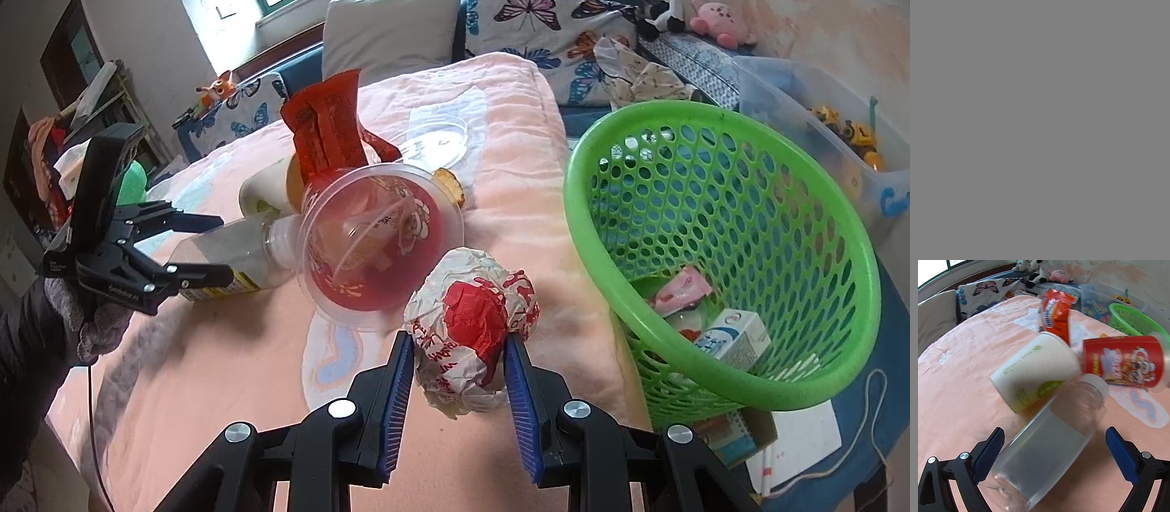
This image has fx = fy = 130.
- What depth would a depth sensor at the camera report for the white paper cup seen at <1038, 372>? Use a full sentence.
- The distance from the camera to the white paper cup seen at <1038, 372> is 0.126 m.
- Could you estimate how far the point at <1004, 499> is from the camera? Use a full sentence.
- Relative to the camera, the point at <1004, 499> sits at a depth of 0.101 m.
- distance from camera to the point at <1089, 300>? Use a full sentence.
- From the lens, the point at <1089, 300> is about 0.685 m away.
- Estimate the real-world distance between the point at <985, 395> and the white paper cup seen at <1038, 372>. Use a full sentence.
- Measured in 3D, the distance from the point at <985, 395> to the white paper cup seen at <1038, 372> is 0.095 m.
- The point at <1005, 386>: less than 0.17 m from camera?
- Yes
